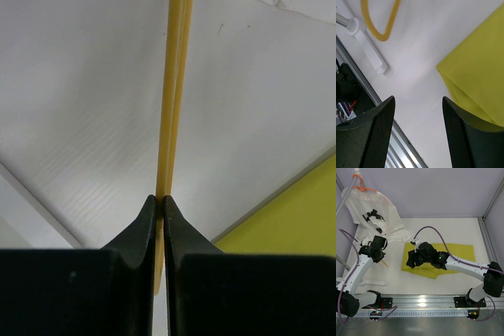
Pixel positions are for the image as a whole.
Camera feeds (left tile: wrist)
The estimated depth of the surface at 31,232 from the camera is 26.8 cm.
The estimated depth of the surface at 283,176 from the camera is 31.4 cm.
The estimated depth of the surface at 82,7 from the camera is 25.0 cm.
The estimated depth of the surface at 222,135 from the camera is 29.4 cm.
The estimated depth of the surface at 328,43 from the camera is 28.6 cm.
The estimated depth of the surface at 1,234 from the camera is 28.7 cm.
